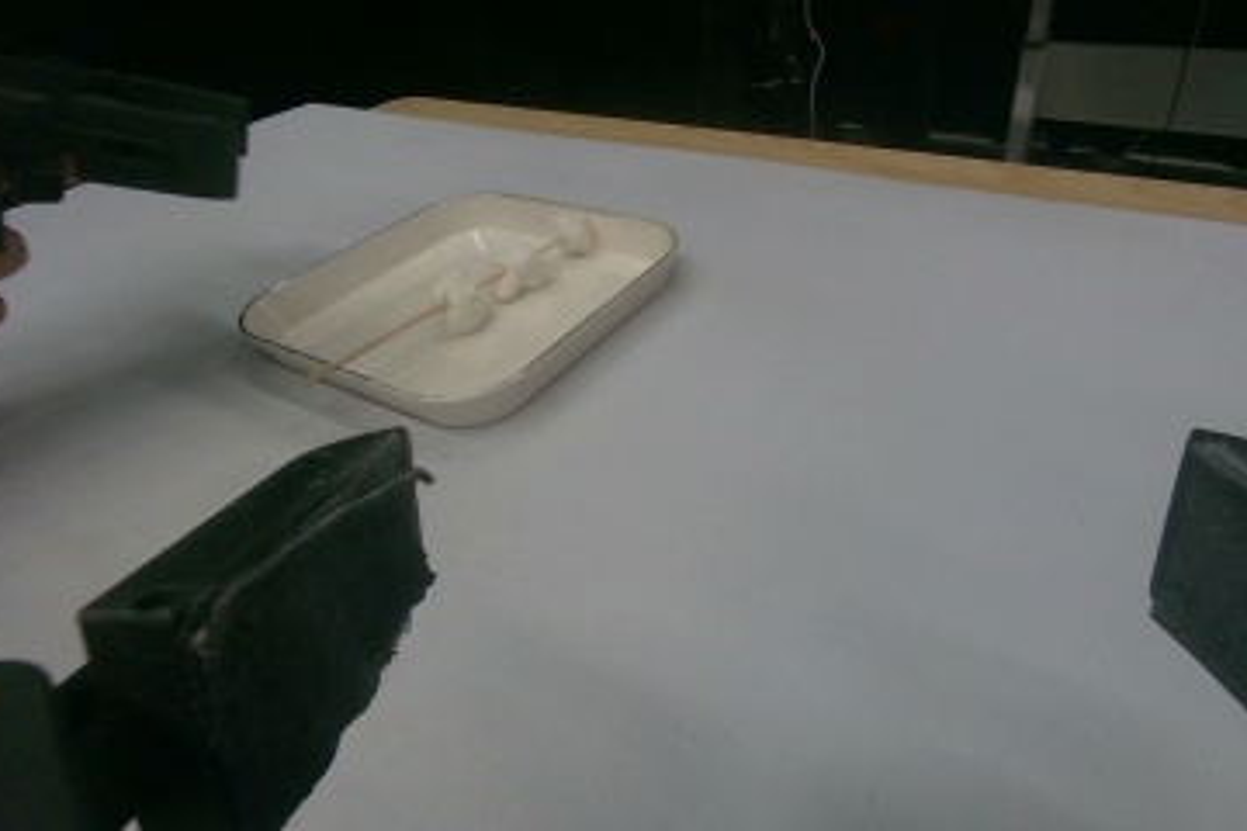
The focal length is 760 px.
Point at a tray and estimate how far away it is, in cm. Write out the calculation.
Position in the image: (323, 299)
Edge pixels: (329, 383), (641, 219)
Size in pixels = sqrt((641 - 329)^2 + (383 - 219)^2) = 352 px
Actual size: about 15.6 cm
Distance from the camera = focal length * actual size / size in pixels = 760 * 15.6 / 352 = 33.7 cm
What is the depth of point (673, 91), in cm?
152.7
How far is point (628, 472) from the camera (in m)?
0.247
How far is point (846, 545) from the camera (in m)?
0.216
